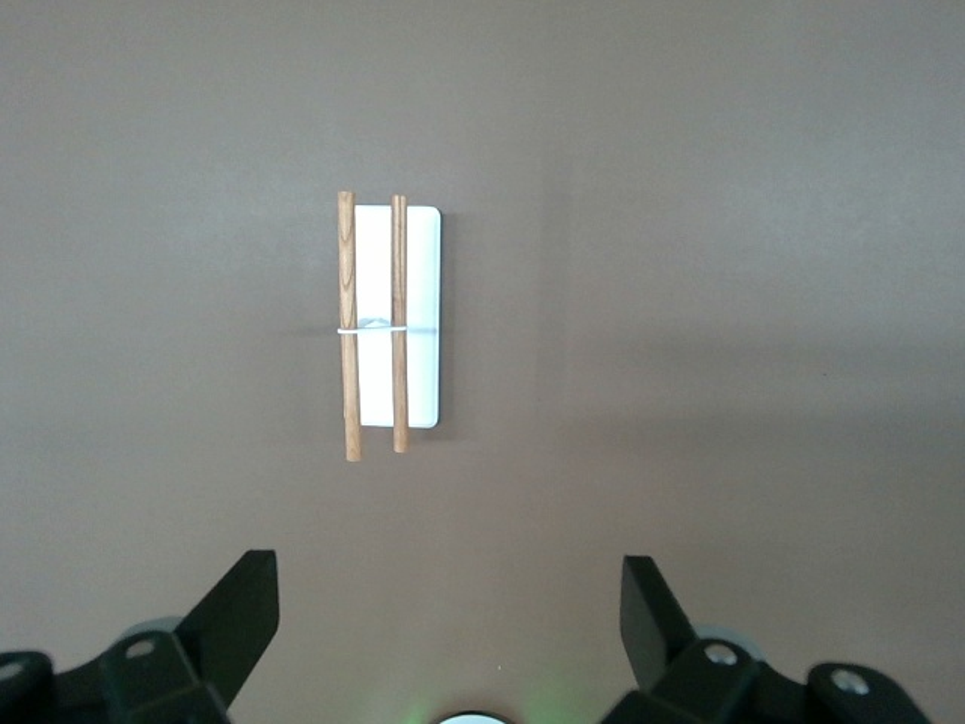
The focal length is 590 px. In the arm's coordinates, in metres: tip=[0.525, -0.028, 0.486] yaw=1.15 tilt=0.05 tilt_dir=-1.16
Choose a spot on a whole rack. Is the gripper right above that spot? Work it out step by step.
Whole rack: pixel (395, 325)
Going straight down, the gripper lands at: (493, 369)
Error right in the image ≈ -0.088 m
Error up in the image ≈ 0.056 m
Image right, in the arm's axes = (cos(yaw), sin(yaw)) = (cos(1.15), sin(1.15)) = (0.408, 0.913)
Image up, in the arm's axes = (-sin(yaw), cos(yaw)) = (-0.913, 0.408)
Move = error right * image right + error up * image up = -0.088 * (0.408, 0.913) + 0.056 * (-0.913, 0.408) = (-0.087, -0.057) m
New position = tip + move = (0.525, -0.028) + (-0.087, -0.057) = (0.438, -0.085) m
Length of the move = sqrt((-0.087)^2 + (-0.057)^2) = 0.104 m
Lined up (within 0.02 m)? 0.104 >= 0.02, so no
